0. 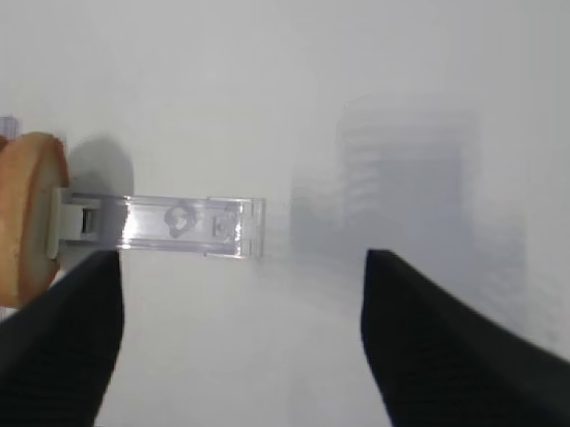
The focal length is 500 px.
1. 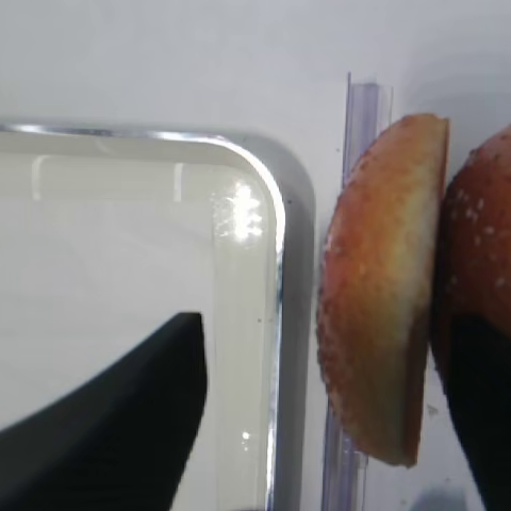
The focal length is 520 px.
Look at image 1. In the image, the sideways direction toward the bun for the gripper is right.
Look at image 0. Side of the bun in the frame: left.
